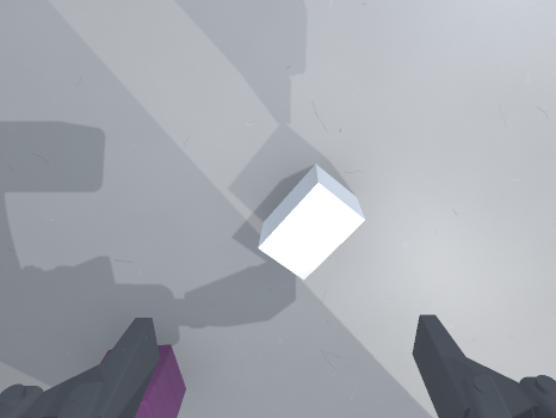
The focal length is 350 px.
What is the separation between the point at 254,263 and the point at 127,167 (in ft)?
0.255

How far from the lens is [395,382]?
22.0 cm

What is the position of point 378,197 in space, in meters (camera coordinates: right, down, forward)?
(0.049, -0.005, 0.167)

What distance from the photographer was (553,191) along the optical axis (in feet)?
0.527

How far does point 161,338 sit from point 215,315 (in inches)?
1.46

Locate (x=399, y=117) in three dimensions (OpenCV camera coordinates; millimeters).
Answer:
(54, -40, 151)

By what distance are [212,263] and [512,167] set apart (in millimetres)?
155

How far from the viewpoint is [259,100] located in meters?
0.151

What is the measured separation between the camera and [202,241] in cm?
18.3

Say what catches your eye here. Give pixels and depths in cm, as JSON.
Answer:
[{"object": "block", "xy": [310, 222], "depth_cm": 14.8}]

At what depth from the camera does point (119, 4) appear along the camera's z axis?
0.457 feet

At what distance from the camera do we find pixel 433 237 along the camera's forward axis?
0.175 meters

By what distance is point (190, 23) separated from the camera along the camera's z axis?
14.0 centimetres

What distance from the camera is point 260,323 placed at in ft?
0.670
